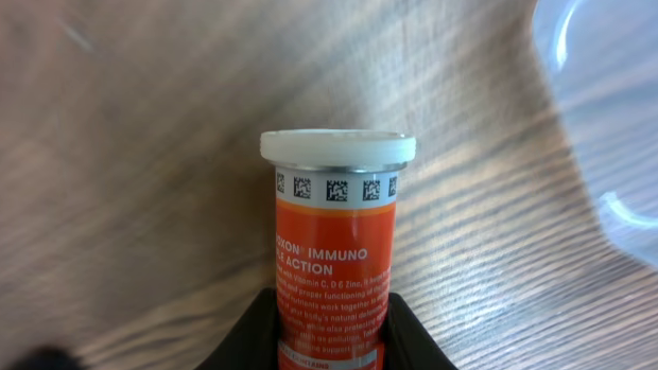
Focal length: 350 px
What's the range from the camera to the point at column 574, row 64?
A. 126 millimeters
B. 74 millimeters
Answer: A
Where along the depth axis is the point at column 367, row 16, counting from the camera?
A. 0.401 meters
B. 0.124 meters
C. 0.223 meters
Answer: B
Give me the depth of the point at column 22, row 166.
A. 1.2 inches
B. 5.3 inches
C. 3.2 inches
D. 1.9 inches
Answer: B
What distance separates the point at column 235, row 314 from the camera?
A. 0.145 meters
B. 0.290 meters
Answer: A
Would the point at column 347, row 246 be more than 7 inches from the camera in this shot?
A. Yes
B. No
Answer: B
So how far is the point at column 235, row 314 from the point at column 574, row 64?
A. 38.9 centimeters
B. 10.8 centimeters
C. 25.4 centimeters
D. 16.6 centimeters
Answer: D
